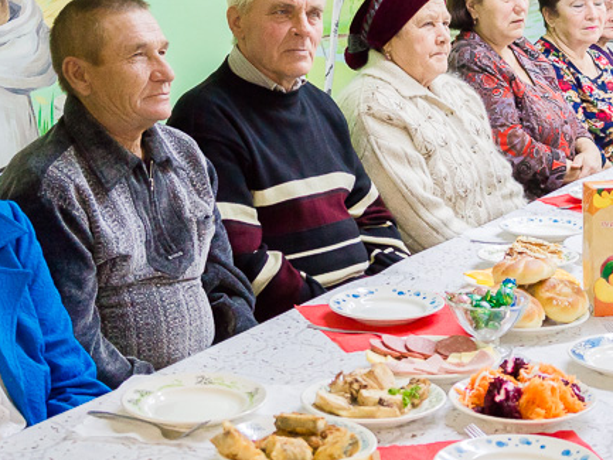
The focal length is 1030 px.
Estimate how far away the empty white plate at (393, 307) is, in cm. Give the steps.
Endpoints: (329, 305), (445, 305)
Real size ≈ 21.0 cm
Apparent size = 445 − 329 = 116 px
Distance from the camera = focal length × real size / apparent size = 1030 × 21.0 / 116 = 186.5 cm
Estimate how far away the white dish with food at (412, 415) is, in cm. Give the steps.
Endpoints: (301, 405), (444, 406)
Real size ≈ 19.0 cm
Apparent size = √((444 − 301)² + (406 − 405)²) = 143 px
Distance from the camera = focal length × real size / apparent size = 1030 × 19.0 / 143 = 136.9 cm
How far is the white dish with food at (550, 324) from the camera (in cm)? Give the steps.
Endpoints: (510, 331), (590, 317)
Real size ≈ 13.6 cm
Apparent size = √((590 − 510)² + (331 − 317)²) = 81 px
Distance from the camera = focal length × real size / apparent size = 1030 × 13.6 / 81 = 172.9 cm
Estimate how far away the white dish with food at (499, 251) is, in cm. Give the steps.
Endpoints: (477, 253), (580, 257)
Real size ≈ 22.5 cm
Apparent size = √((580 − 477)² + (257 − 253)²) = 103 px
Distance from the camera = focal length × real size / apparent size = 1030 × 22.5 / 103 = 225.0 cm
